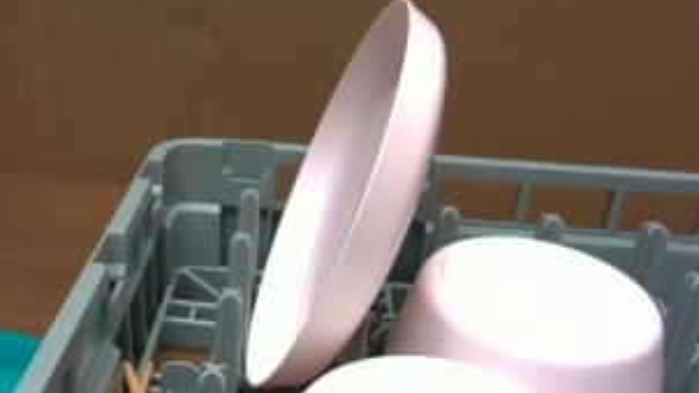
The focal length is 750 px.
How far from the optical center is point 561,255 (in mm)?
361

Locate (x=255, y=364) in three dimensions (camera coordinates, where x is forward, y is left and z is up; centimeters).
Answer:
(35.3, 4.5, -7.9)

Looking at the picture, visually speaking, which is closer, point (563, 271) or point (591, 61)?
point (563, 271)

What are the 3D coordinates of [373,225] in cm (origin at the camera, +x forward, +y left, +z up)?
(27.2, -0.7, -1.0)

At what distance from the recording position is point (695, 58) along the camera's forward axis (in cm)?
58.3

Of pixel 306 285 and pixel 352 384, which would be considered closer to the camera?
pixel 352 384

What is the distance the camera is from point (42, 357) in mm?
239

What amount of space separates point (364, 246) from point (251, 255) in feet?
0.55

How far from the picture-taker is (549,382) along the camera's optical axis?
0.986ft

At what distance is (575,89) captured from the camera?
23.38 inches

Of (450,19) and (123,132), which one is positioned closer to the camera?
(450,19)

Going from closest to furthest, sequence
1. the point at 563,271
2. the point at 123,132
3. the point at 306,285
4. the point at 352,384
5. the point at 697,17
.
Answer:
the point at 352,384 → the point at 563,271 → the point at 306,285 → the point at 697,17 → the point at 123,132

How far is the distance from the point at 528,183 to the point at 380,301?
0.11 m

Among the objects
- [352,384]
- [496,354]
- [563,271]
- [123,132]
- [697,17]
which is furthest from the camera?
[123,132]

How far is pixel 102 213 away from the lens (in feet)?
1.88

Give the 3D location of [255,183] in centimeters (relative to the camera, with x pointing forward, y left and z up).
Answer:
(45.4, 5.8, 0.8)

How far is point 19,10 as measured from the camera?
1.895ft

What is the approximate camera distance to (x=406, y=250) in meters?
0.47

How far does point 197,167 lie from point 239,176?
0.03 m

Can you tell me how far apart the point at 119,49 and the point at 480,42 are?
10.93 inches

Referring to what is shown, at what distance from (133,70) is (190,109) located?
0.06 metres

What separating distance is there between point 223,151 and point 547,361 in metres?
0.23

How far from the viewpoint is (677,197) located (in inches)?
18.85
